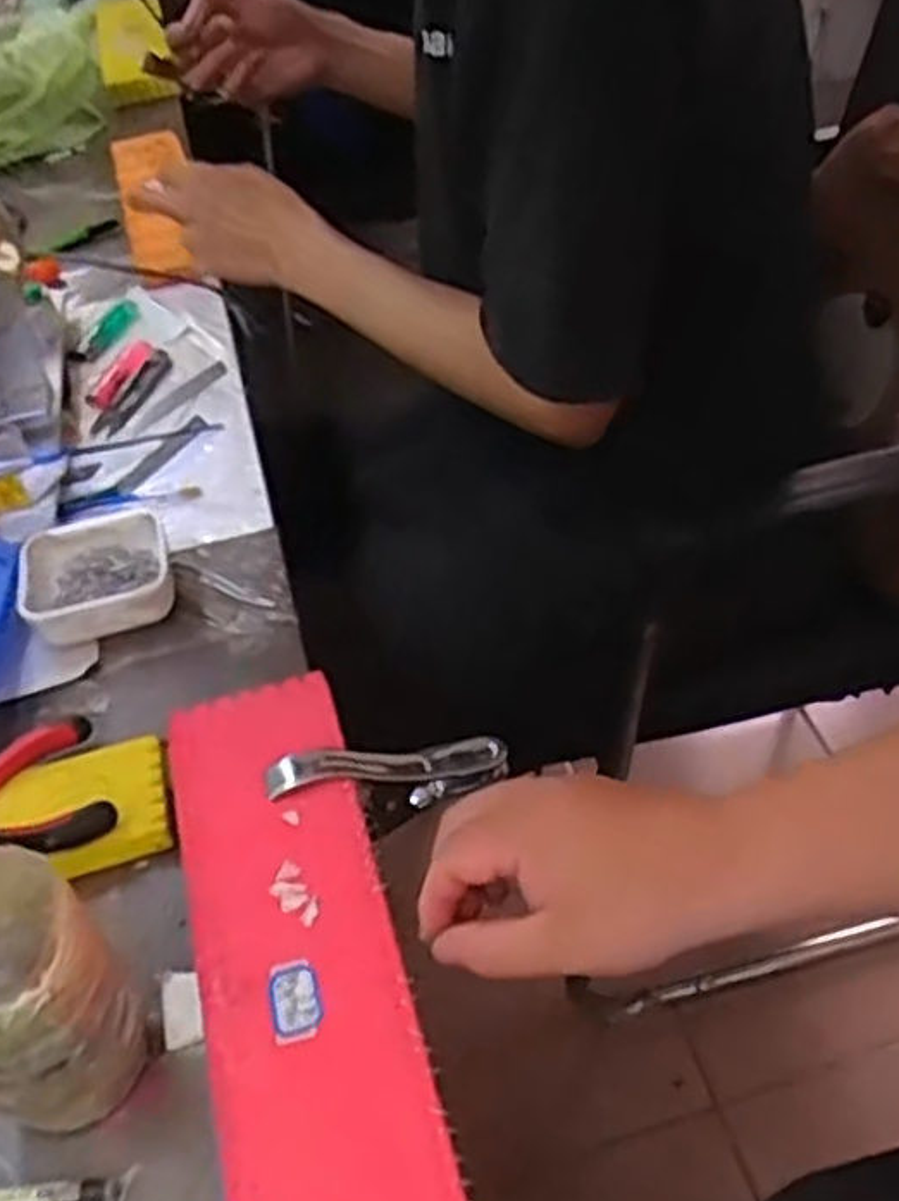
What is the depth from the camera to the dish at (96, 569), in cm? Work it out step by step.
Edges: (18, 578), (173, 578)
True size across the line of sight ≈ 8.8 cm
Apparent size = 173 - 18 = 155 px
Focal length ≈ 1140 px
Depth = focal length · true size / apparent size = 1140 · 8.8 / 155 = 64.7 cm
